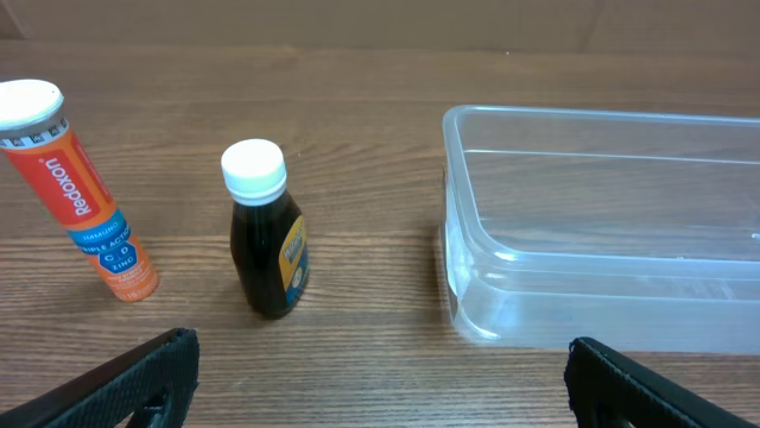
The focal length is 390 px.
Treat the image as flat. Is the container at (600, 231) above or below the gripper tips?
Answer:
Above
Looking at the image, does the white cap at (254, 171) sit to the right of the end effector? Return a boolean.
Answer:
False
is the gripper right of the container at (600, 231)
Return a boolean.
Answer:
False
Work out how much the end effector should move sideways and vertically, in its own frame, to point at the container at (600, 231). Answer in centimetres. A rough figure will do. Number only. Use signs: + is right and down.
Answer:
[18, 8]
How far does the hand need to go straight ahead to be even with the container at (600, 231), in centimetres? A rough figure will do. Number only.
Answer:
21
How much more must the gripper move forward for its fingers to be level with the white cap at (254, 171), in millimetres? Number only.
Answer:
99
